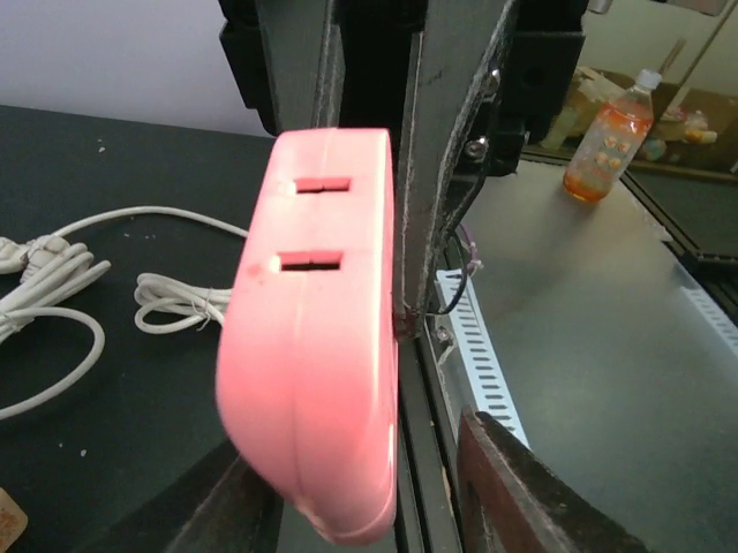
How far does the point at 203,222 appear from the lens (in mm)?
528

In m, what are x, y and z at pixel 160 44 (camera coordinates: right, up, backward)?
(-0.298, 0.334, -0.636)

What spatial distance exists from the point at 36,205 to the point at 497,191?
2.033ft

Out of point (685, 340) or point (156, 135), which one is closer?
point (685, 340)

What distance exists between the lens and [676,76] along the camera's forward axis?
2742 mm

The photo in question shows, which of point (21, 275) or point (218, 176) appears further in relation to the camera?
point (218, 176)

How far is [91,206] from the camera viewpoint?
0.51 meters

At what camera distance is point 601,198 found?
78.1 cm

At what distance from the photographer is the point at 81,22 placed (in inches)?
23.88

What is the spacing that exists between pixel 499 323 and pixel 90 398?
0.40m

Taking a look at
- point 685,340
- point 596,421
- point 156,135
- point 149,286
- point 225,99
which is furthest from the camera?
point 225,99

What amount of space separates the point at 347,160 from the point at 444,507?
1.155ft

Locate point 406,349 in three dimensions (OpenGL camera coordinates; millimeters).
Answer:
(36, -71, -458)

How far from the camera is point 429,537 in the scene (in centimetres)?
33.3

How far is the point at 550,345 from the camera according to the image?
1.644ft

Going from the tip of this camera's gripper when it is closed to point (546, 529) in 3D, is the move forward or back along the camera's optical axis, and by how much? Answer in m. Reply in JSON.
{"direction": "back", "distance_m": 0.038}

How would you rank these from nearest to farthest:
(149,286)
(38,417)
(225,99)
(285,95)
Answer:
(285,95), (38,417), (149,286), (225,99)

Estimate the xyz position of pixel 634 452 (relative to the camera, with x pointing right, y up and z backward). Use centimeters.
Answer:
(24.8, -16.3, -42.2)

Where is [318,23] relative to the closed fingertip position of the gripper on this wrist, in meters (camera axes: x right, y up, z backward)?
(-0.012, 0.090, -0.005)

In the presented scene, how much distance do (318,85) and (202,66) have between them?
66.9 centimetres

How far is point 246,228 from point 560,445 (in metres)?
0.41

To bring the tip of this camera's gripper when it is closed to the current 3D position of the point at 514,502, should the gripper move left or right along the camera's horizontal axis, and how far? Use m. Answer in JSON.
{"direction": "right", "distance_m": 0.021}

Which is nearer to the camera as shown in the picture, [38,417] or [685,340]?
[38,417]

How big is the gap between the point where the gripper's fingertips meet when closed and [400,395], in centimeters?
33.3

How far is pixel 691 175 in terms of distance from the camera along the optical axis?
303.7 cm

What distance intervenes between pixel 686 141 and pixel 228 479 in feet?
12.36

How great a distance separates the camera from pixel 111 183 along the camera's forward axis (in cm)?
54.6
